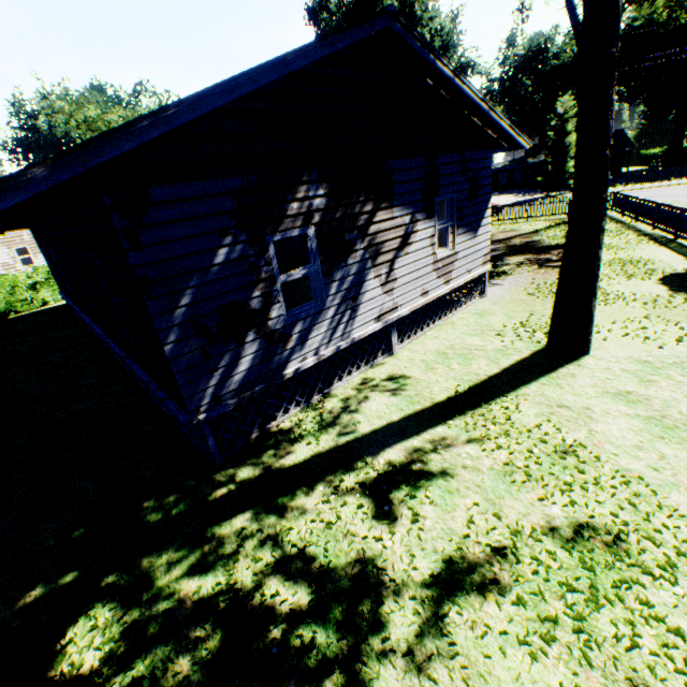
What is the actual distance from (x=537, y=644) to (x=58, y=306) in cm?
2697

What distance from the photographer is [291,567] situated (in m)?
4.22

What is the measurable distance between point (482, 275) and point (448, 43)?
63798 millimetres

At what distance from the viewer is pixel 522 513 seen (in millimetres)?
4426

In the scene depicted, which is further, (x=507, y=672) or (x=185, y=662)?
(x=185, y=662)

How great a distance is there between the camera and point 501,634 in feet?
10.9

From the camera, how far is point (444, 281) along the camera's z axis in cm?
987

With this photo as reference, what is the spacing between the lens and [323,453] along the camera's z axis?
19.6 feet

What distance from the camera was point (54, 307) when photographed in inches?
831

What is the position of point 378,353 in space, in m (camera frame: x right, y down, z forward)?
(0.88, 0.26, 8.63)

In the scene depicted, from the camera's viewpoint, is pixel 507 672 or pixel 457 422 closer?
pixel 507 672

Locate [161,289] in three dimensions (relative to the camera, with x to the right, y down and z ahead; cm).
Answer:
(-257, -76, 484)

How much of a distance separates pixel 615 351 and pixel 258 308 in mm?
7681

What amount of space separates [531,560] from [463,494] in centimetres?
110

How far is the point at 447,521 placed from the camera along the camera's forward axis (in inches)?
176

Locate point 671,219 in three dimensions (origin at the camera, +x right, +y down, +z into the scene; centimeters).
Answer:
(1463, -553, 1532)

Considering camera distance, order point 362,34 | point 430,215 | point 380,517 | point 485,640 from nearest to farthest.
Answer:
point 485,640 < point 380,517 < point 362,34 < point 430,215

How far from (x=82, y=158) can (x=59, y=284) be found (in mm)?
19125

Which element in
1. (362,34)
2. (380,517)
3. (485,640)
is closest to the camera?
(485,640)

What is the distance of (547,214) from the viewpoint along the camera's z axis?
24.5m

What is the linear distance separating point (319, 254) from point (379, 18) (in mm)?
3932

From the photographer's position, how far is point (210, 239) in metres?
5.16

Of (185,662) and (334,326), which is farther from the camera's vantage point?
(334,326)
